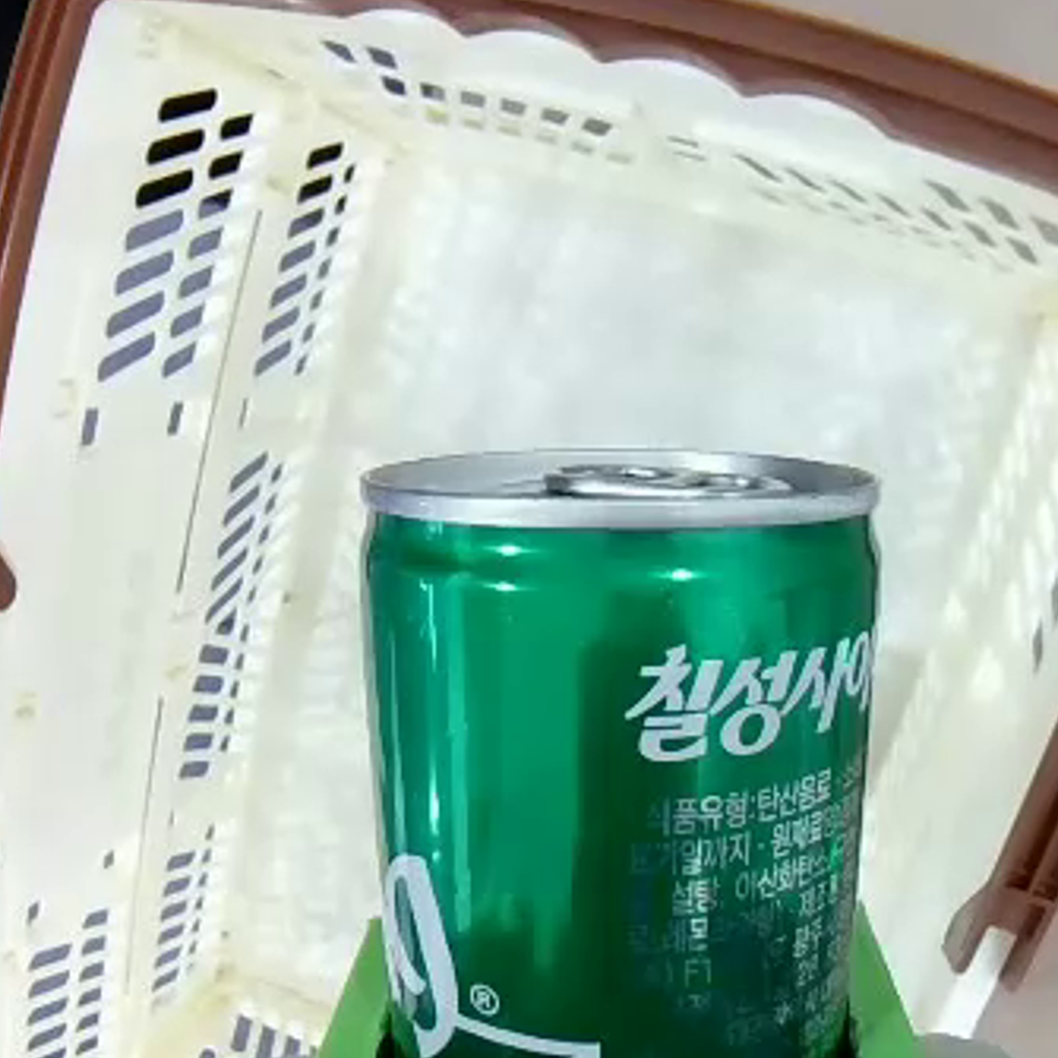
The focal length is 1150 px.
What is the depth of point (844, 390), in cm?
37.9
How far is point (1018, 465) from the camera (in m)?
0.345
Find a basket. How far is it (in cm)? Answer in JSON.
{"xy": [345, 200], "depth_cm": 36.2}
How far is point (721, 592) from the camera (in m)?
0.093
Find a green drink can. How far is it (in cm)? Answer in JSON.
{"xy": [626, 639], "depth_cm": 9.4}
